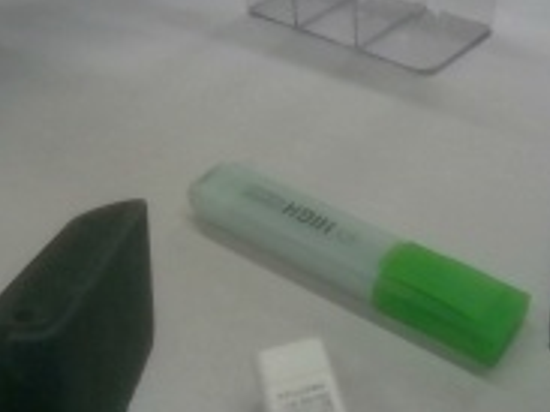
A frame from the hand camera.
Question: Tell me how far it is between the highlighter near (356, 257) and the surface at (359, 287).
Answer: 0.9 cm

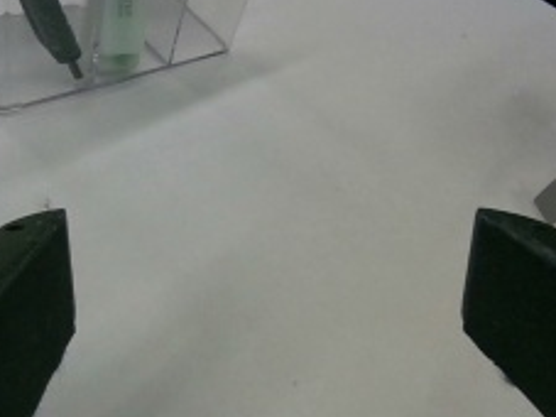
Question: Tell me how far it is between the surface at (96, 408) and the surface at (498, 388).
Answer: 13.7 cm

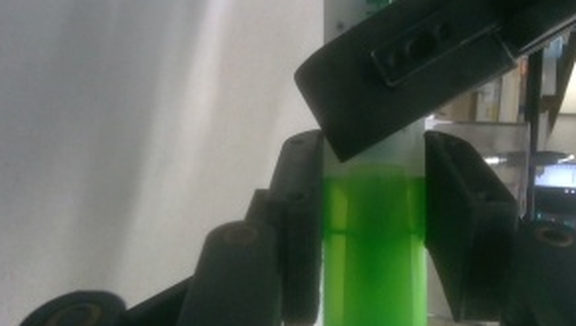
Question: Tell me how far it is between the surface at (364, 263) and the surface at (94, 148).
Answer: 7.1 cm

